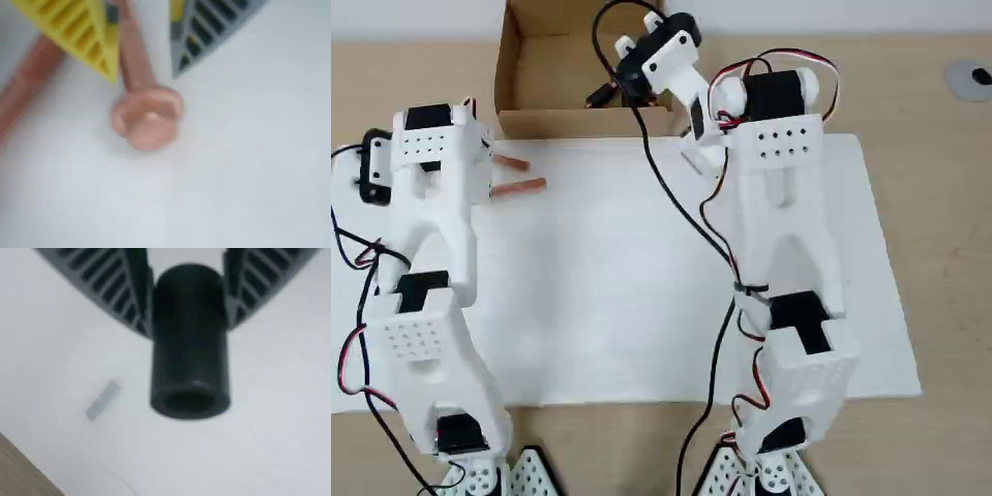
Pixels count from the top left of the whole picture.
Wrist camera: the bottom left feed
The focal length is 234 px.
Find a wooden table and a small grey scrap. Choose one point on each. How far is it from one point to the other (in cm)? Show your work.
Wooden table: at (15, 470), depth ≈ 25.6 cm
Small grey scrap: at (102, 399), depth ≈ 25.7 cm
Gap in the image plane ≈ 12.3 cm
Depth gap = 25.7 − 25.6 = 0.1 cm
Straight-line distance = √(gap in the image plane² + depth gap²) = √(12.3² + 0.1²) = 12.3 cm
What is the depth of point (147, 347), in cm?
25.5
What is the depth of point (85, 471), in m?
0.27
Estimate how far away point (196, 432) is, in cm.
27.5
